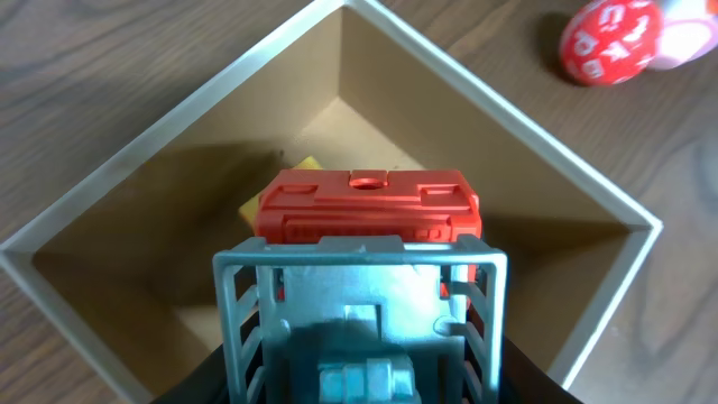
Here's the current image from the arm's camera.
- Say the depth of point (383, 135). A rough figure will do. Use a full sentence.
- Point (383, 135) is at a depth of 27 cm.
- Say the depth of point (256, 52). A rough figure will do. Use a full sentence.
- Point (256, 52) is at a depth of 17 cm.
- Say the depth of point (553, 219). A rough figure will do. Use a full sentence.
- Point (553, 219) is at a depth of 20 cm.
- Say the depth of point (374, 79). A rough figure will do. Use a full sentence.
- Point (374, 79) is at a depth of 22 cm.
- Say the depth of point (610, 367). A rough figure will do. Use a full sentence.
- Point (610, 367) is at a depth of 24 cm.
